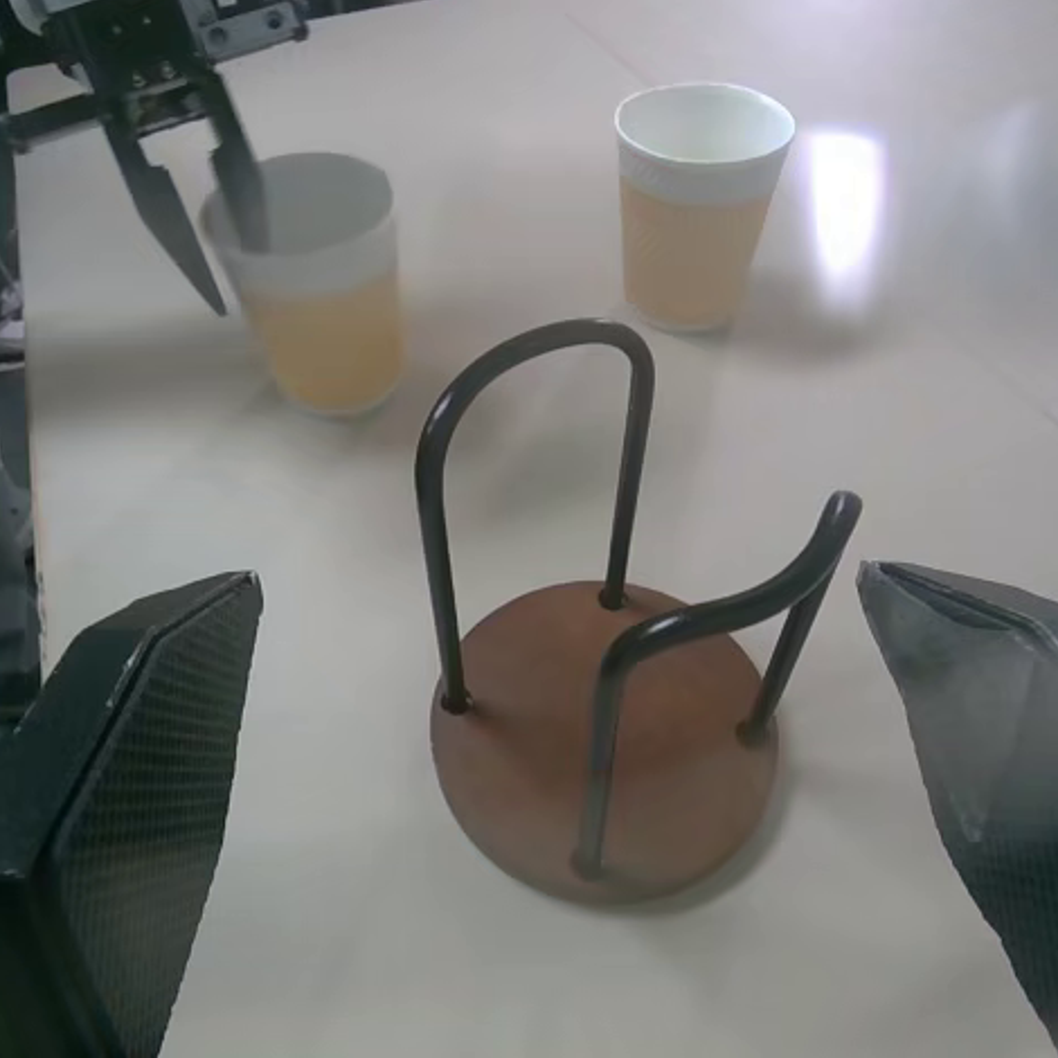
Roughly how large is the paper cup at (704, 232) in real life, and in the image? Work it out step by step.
True span ≈ 10.2 cm
Edge pixels: (704, 84), (704, 329)
Span in pixels = 329 − 84 = 245 px
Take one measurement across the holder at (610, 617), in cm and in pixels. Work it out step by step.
True span ≈ 10.1 cm
Edge pixels: (426, 558), (788, 675)
Span in pixels = √((788 − 426)² + (675 − 558)²) = 380 px
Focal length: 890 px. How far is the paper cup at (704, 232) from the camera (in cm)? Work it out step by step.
Depth = focal length × true span / span in pixels = 890 × 10.2 / 245 = 37.1 cm
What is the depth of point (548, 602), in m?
0.30
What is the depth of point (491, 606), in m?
0.31
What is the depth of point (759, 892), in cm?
23.8
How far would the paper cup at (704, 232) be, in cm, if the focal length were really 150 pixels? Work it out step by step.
Depth = focal length × true span / span in pixels = 150 × 10.2 / 245 = 6.2 cm
